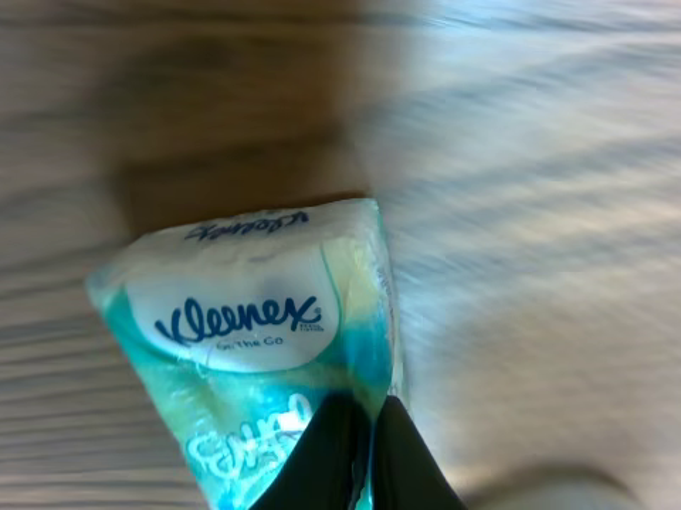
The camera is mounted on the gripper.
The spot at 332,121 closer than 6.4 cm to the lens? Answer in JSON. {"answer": false}
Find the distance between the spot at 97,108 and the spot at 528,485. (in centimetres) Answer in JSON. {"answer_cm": 15.7}
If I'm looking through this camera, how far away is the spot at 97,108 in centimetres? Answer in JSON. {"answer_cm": 8.7}
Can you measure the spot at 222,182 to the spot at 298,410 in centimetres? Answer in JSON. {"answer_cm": 4.8}
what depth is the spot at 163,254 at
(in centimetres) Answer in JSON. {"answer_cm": 9.0}
